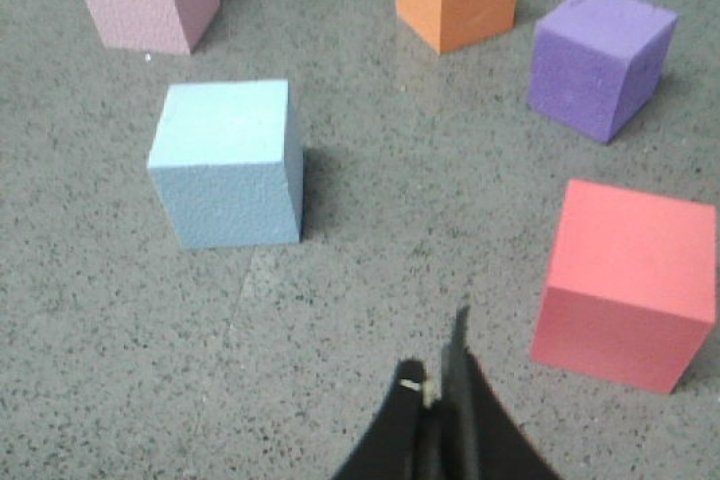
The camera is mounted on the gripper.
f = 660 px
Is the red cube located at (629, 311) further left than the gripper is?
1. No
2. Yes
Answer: 1.
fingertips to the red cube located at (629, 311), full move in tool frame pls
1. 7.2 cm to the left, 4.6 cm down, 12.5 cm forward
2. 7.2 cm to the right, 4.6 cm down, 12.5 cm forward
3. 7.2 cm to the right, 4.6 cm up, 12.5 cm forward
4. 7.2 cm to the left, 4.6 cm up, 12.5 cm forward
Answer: 2.
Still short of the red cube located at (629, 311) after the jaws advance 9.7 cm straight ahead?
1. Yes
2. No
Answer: 1.
